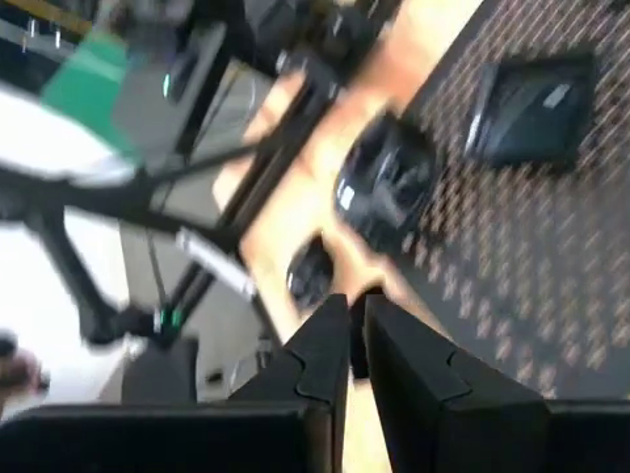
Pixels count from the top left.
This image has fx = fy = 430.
Looking through the camera, the surface at x=563, y=126 is about 222mm away.
Looking through the camera, the square plate at x=537, y=108 is about 236mm away.
Looking through the camera, the surface at x=625, y=67 is about 223mm away.
Looking through the camera, the surface at x=62, y=95 is about 3192mm away.
Looking through the camera, the surface at x=418, y=178 is about 271mm away.
